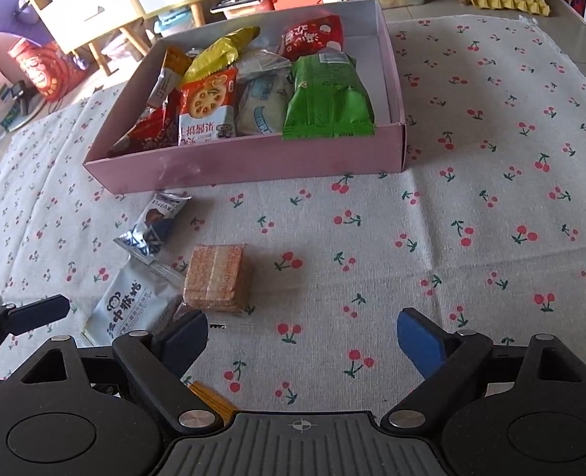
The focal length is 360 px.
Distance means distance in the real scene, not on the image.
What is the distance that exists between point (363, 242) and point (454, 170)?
8.3cm

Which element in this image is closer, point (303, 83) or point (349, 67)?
point (303, 83)

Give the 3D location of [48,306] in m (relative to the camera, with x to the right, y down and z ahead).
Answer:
(-0.169, 0.048, 0.202)

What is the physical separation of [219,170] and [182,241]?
5.8 centimetres

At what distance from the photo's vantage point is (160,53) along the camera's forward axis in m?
0.345

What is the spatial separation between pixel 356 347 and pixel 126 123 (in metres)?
0.281

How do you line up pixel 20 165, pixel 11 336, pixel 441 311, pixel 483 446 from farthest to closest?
1. pixel 20 165
2. pixel 11 336
3. pixel 441 311
4. pixel 483 446

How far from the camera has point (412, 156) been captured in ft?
0.779

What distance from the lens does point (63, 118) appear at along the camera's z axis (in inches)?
16.37

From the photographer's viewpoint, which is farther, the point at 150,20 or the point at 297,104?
the point at 150,20

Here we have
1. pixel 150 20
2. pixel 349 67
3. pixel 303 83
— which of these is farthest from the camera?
pixel 150 20

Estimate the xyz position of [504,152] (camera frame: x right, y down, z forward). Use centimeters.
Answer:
(15.1, -6.0, 21.9)

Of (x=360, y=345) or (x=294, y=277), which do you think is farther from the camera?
(x=294, y=277)

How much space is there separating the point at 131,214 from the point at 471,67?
324mm

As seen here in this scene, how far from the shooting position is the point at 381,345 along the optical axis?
0.182 m

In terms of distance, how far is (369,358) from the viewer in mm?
180

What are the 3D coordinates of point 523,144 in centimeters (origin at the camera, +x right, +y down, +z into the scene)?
(17.0, -6.8, 21.8)

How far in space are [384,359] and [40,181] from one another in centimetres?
41.5

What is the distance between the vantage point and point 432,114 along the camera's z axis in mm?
252

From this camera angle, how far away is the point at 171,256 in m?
0.245

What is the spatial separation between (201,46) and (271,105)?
0.551 feet

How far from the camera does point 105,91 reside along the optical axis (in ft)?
1.334

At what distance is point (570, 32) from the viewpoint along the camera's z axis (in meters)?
0.713
